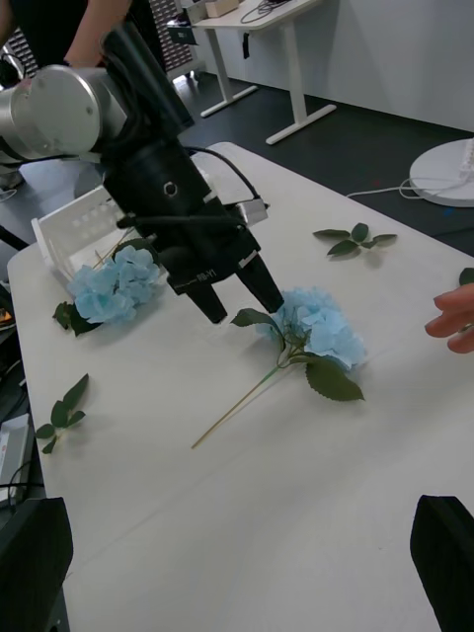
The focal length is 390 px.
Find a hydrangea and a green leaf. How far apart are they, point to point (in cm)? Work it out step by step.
Hydrangea: pixel (118, 290), depth ~ 71.3 cm
Green leaf: pixel (73, 396), depth ~ 64.7 cm
Gap in the image plane ~ 19.0 cm
Depth gap = 71.3 - 64.7 = 6.6 cm
Straight-line distance = sqrt(gap in the image plane**2 + depth gap**2) = sqrt(19.0**2 + 6.6**2) = 20.1 cm
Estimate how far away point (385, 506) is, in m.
0.414
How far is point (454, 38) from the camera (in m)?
1.893
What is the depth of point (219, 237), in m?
0.376
